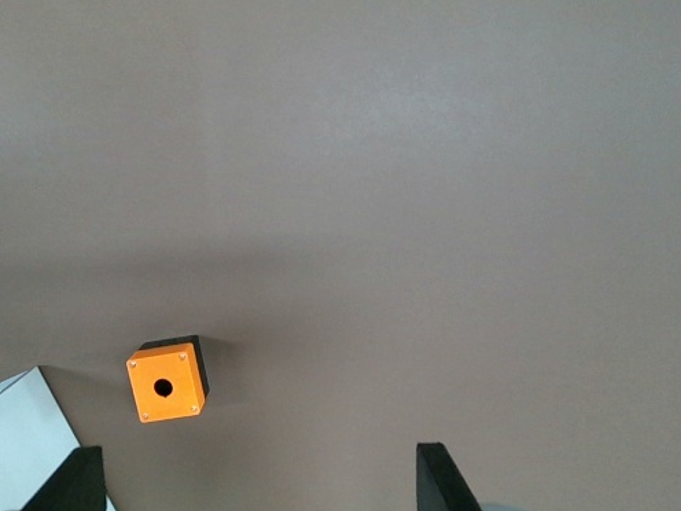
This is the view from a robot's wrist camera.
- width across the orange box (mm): 84
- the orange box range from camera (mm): 605
